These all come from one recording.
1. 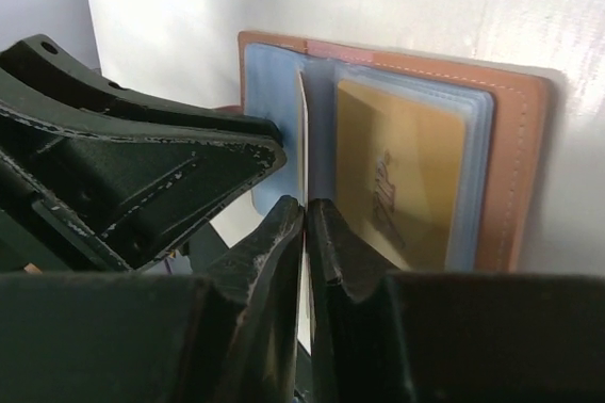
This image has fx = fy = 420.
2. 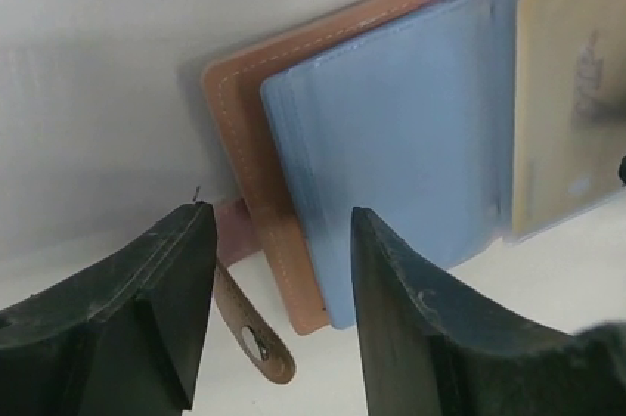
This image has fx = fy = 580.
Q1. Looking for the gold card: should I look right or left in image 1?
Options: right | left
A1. right

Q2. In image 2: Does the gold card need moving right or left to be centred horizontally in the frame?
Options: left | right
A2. left

